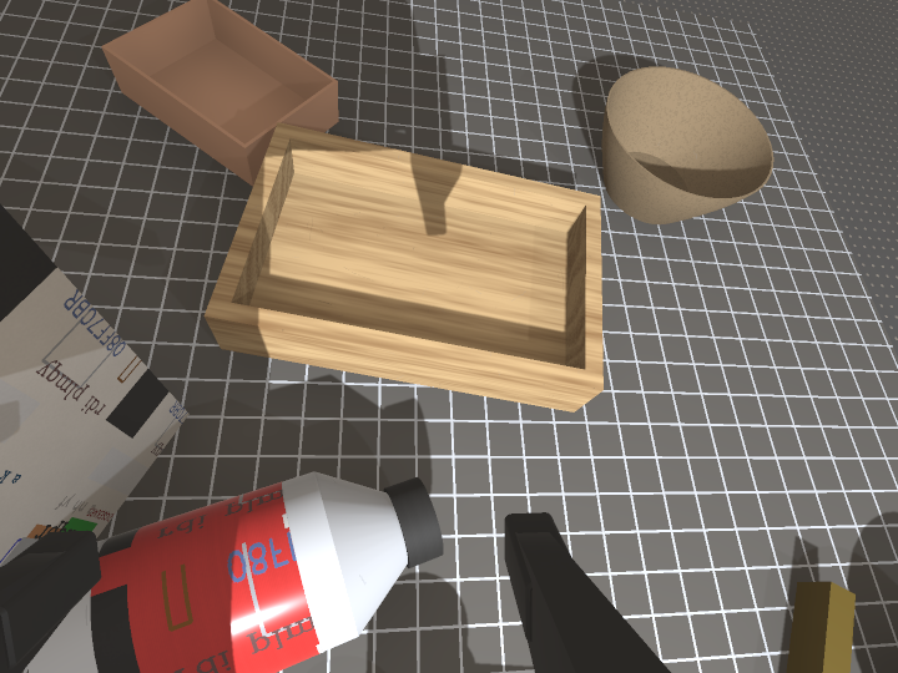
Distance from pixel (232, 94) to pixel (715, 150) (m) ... 0.298 m
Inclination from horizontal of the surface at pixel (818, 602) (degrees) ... 90°
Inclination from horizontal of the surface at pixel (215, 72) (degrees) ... 0°
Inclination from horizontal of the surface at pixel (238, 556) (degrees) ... 14°
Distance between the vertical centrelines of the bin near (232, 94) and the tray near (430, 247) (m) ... 0.156 m
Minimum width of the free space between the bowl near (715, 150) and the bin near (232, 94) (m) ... 0.150 m
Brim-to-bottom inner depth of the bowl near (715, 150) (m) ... 0.047 m
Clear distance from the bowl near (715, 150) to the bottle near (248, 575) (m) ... 0.195 m
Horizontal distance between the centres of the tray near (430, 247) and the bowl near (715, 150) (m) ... 0.170 m
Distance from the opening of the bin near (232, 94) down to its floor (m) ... 0.027 m
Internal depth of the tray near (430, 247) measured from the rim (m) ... 0.025 m
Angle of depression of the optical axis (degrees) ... 62°
